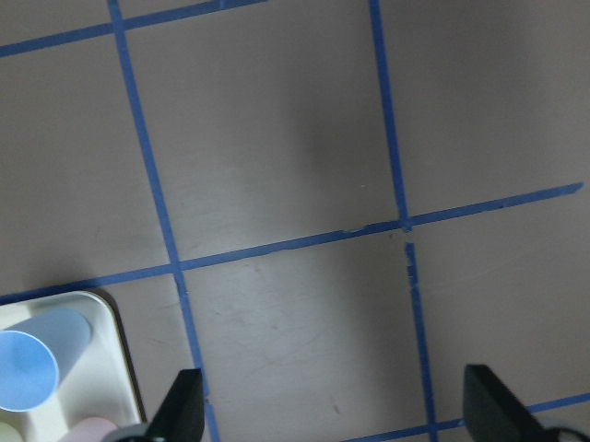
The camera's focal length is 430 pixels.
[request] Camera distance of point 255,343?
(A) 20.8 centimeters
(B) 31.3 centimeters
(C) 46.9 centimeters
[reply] C
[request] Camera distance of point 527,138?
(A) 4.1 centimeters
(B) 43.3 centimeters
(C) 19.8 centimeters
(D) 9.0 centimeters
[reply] B
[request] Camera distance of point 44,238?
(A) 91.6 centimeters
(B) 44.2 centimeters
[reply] B
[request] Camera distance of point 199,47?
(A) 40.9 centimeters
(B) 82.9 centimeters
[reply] A
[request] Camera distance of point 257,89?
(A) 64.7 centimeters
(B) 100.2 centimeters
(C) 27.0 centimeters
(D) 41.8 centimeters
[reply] D
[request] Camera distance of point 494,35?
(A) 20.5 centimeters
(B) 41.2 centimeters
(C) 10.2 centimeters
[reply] B
